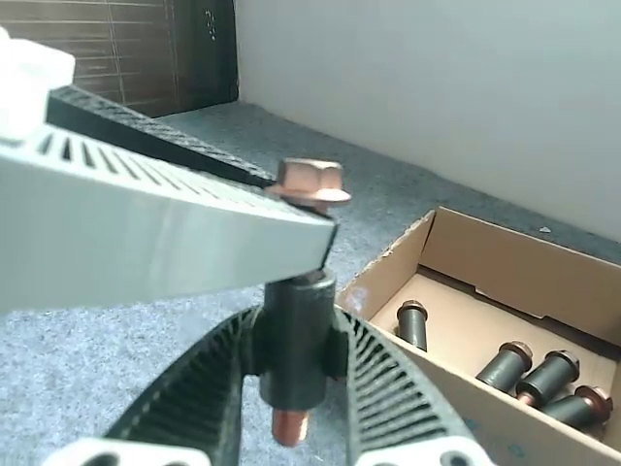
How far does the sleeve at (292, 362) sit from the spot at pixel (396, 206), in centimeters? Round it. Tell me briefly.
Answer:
Estimated: 37 centimetres.
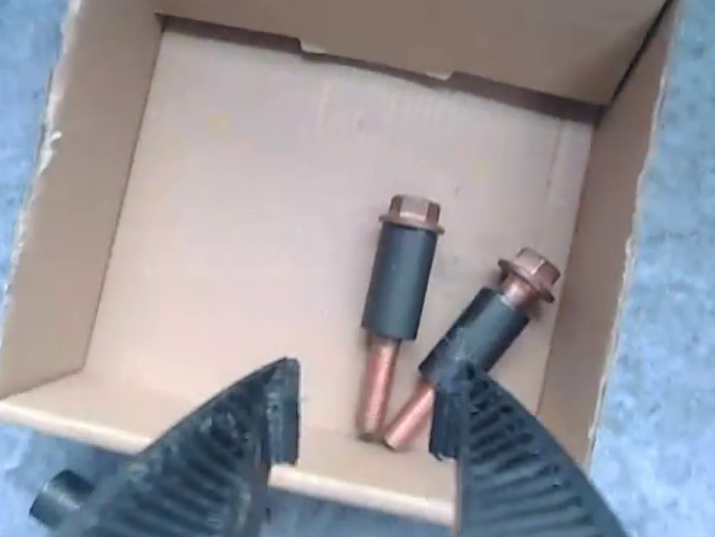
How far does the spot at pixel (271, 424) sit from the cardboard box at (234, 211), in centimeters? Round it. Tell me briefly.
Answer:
Estimated: 12 centimetres.
